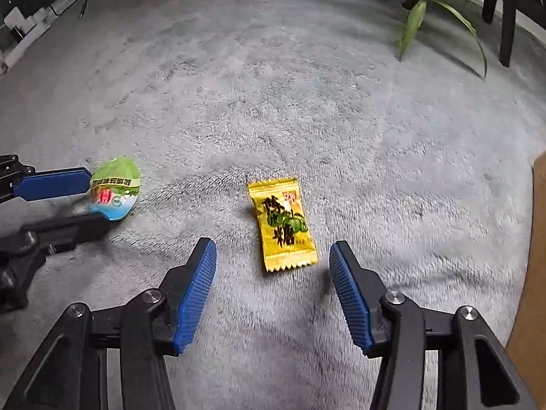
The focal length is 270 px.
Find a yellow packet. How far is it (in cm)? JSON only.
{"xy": [286, 240], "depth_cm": 13.4}
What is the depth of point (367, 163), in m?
0.153
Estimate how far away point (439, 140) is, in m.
0.153
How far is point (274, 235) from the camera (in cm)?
13.5
